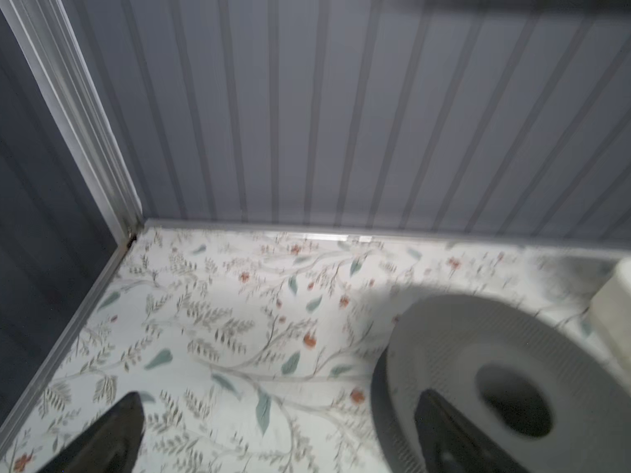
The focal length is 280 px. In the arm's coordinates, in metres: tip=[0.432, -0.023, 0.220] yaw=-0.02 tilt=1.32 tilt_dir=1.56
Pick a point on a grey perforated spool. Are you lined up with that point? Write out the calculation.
Grey perforated spool: at (599, 451)
Where the gripper would land, going straight down: below the image
Error right in the image ~ 0.238 m
Error up in the image ~ 0.022 m
Image right, in the arm's axes = (cos(yaw), sin(yaw)) = (cos(-0.02), sin(-0.02)) = (1.000, -0.020)
Image up, in the arm's axes = (-sin(yaw), cos(yaw)) = (0.020, 1.000)
Move = error right * image right + error up * image up = 0.238 * (1.000, -0.020) + 0.022 * (0.020, 1.000) = (0.238, 0.017) m
New position = tip + move = (0.432, -0.023) + (0.238, 0.017) = (0.670, -0.006) m
Distance to move = sqrt(0.238**2 + 0.017**2) = 0.239 m
Lined up (within 0.02 m)? 0.239 >= 0.02, so no
